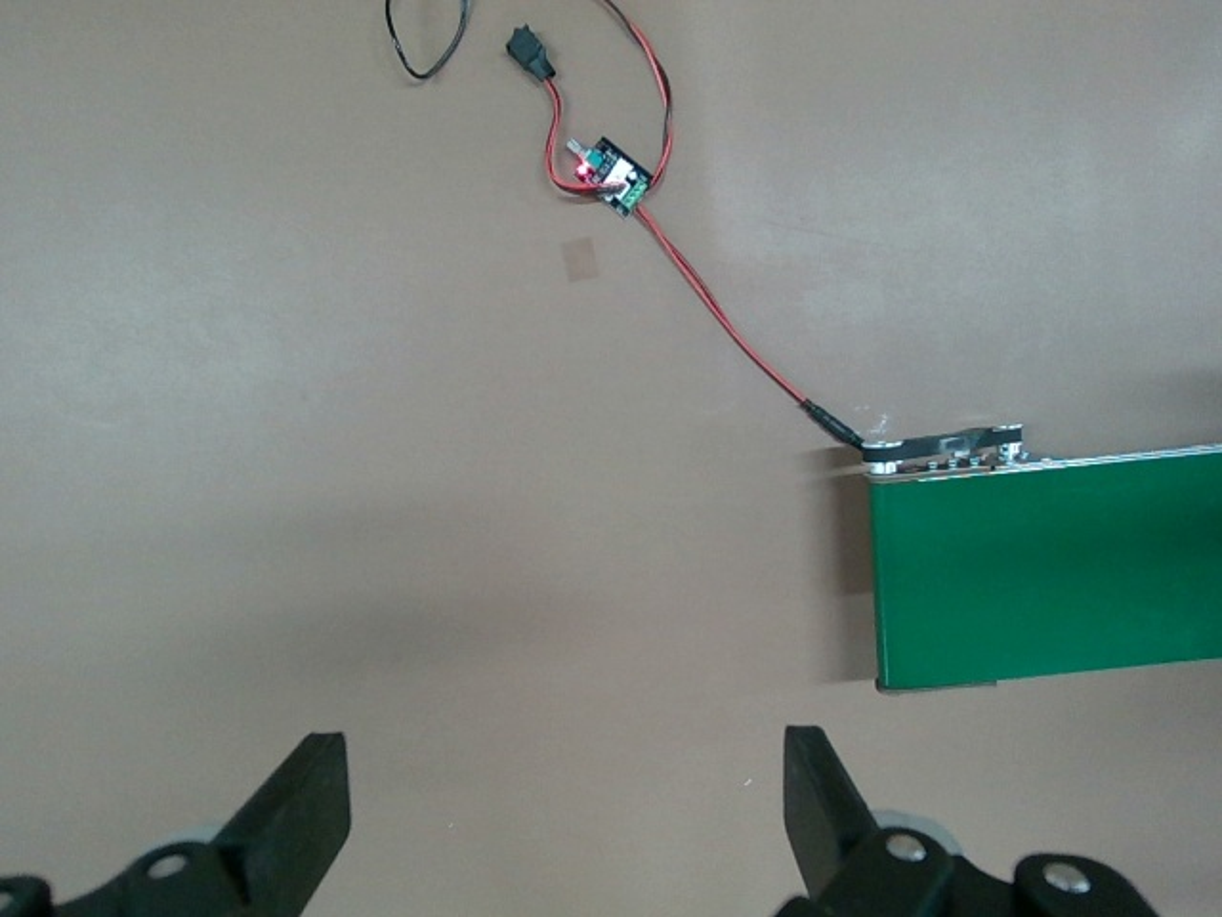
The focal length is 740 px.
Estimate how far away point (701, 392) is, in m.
0.563
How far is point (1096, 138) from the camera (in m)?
0.534
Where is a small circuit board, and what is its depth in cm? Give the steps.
Location: (604, 163)
Endpoints: (572, 142), (640, 198)
Apparent size = √((640 − 572)² + (198 − 142)²) = 88 px
True size ≈ 6.4 cm
Depth = focal length × true size ÷ apparent size = 740 × 6.4 ÷ 88 = 53.8 cm
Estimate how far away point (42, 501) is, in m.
0.580
